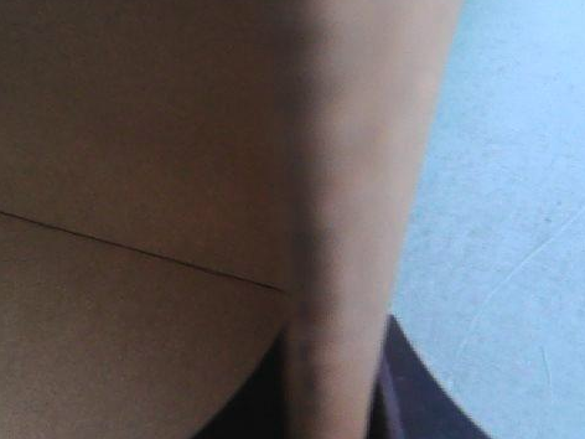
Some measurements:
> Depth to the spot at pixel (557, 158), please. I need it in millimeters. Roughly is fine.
About 251 millimeters.
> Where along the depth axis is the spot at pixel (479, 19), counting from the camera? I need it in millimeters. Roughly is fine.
About 295 millimeters.
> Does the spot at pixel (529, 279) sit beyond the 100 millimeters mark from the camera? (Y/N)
Y.
